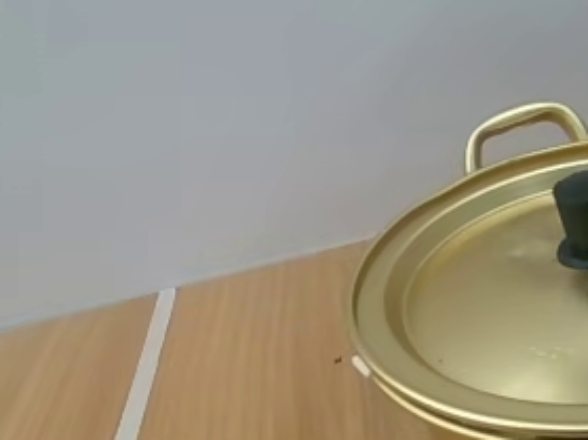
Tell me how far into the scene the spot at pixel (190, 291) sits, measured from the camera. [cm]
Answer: 49.5cm.
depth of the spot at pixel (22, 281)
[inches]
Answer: It's roughly 20.0in from the lens.
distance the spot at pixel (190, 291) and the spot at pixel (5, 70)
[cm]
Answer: Estimated: 15.7cm.
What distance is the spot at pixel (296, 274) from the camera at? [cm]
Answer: Somewhere near 47.5cm.
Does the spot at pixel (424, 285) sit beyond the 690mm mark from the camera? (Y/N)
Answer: N.
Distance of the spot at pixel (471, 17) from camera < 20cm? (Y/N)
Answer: N.
